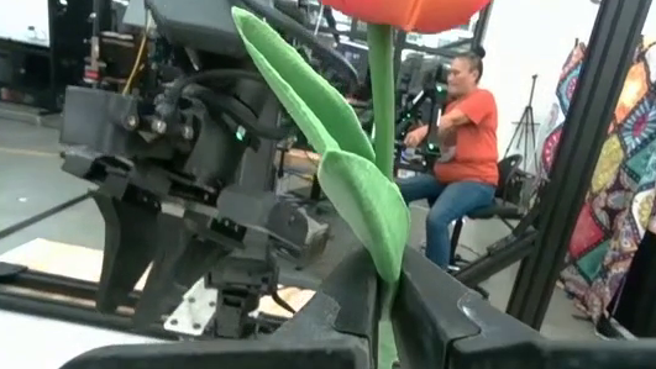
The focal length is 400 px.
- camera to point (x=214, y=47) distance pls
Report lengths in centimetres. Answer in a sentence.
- The camera is separated from point (x=214, y=47) by 21.5 centimetres.
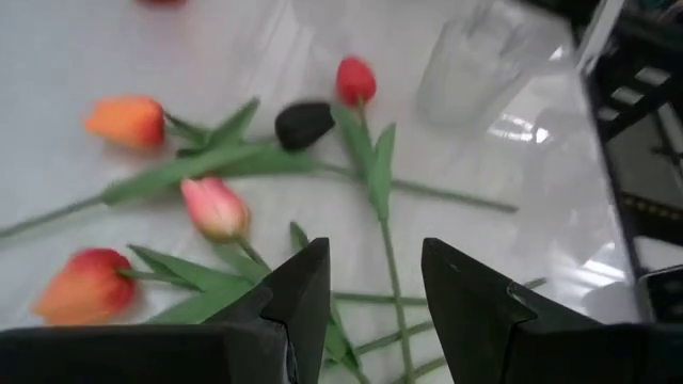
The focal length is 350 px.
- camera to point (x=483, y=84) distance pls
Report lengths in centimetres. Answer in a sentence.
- The camera is separated from point (x=483, y=84) by 27.0 centimetres.
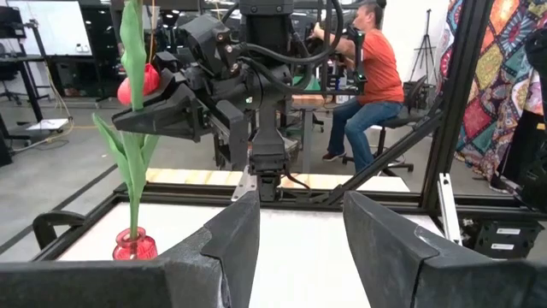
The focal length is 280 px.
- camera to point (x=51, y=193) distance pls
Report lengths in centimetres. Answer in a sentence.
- The camera is separated from point (x=51, y=193) by 231.4 centimetres.
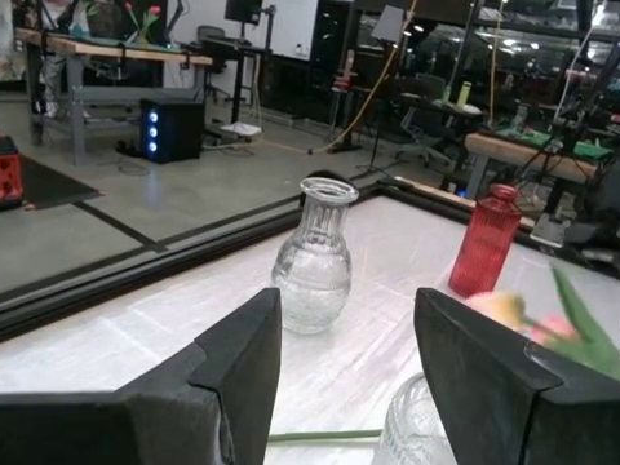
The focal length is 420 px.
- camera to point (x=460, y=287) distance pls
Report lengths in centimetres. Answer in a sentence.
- The camera is separated from point (x=460, y=287) by 50.1 centimetres.
